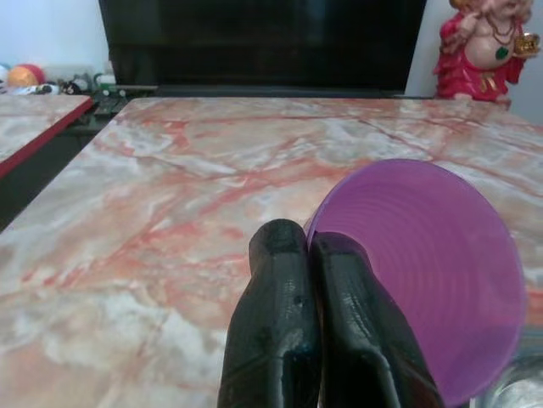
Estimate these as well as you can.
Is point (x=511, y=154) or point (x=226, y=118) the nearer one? point (x=511, y=154)
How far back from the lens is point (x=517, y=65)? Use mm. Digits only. 1163
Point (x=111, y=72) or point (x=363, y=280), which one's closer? point (x=363, y=280)
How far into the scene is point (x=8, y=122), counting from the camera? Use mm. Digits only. 654
